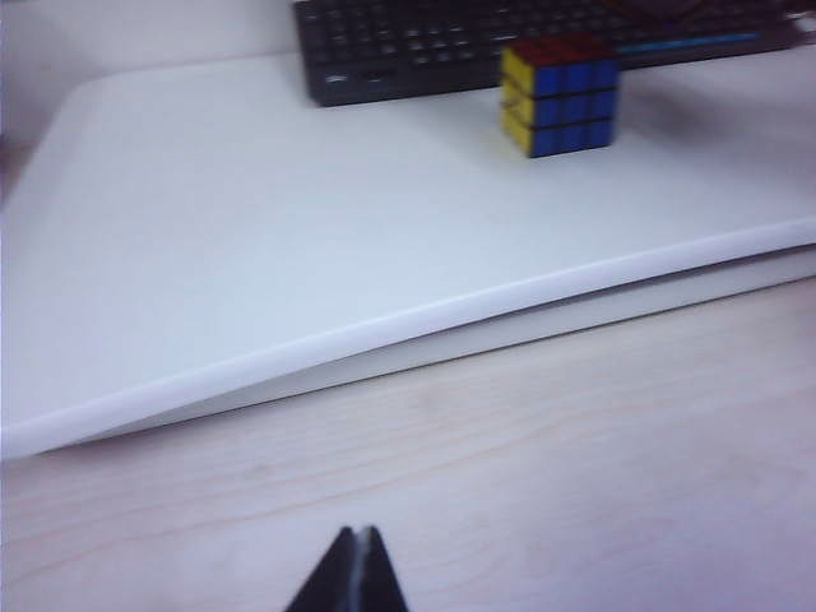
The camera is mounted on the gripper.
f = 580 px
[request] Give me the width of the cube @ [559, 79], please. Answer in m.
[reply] 0.069 m.
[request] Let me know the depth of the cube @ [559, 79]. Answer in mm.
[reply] 332 mm.
